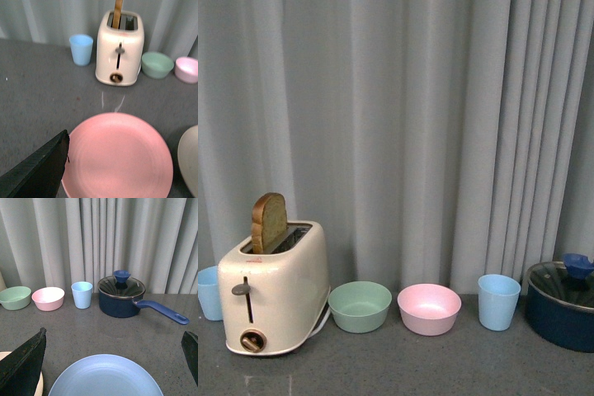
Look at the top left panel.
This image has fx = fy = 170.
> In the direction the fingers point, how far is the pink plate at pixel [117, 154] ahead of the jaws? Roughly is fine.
18 cm.
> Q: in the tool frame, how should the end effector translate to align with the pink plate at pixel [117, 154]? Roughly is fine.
2 cm left / 22 cm down.
